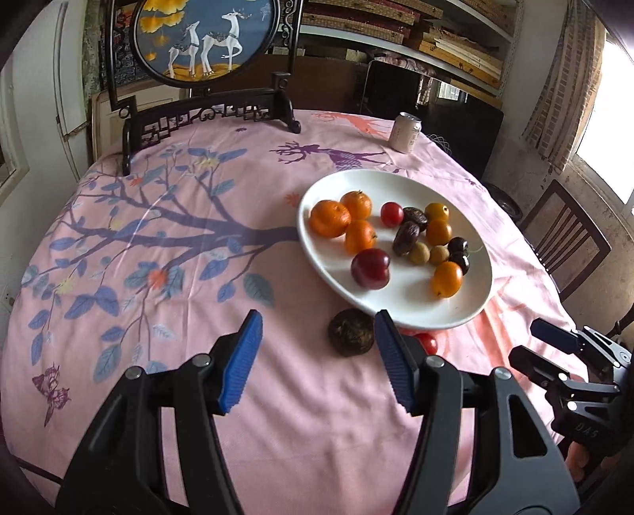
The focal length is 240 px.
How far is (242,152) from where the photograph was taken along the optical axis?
1.305 feet

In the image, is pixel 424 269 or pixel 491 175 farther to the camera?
pixel 491 175

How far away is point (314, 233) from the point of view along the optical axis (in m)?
0.27

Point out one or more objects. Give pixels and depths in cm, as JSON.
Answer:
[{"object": "white plate", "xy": [400, 180], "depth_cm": 35.6}, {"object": "dark wrinkled passion fruit", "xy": [351, 332], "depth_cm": 19.3}, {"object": "desk", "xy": [158, 277], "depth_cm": 21.6}]

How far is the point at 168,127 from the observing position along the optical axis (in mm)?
388

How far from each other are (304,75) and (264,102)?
68.8 cm

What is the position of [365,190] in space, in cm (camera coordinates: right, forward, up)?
(7.1, 34.4, 8.9)

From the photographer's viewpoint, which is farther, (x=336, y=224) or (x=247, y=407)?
(x=336, y=224)

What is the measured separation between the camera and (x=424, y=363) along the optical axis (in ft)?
0.23

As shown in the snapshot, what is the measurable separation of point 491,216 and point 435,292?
286 mm

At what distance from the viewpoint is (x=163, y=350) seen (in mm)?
168

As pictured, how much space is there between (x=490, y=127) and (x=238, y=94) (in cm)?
149.8

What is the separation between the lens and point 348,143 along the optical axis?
495mm

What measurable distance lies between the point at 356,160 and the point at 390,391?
38.9 cm

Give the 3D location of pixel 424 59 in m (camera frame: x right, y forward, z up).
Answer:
(0.604, 0.946, 1.079)

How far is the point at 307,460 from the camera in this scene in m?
0.13

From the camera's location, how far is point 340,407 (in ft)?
0.55

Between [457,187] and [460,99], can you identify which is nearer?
[457,187]
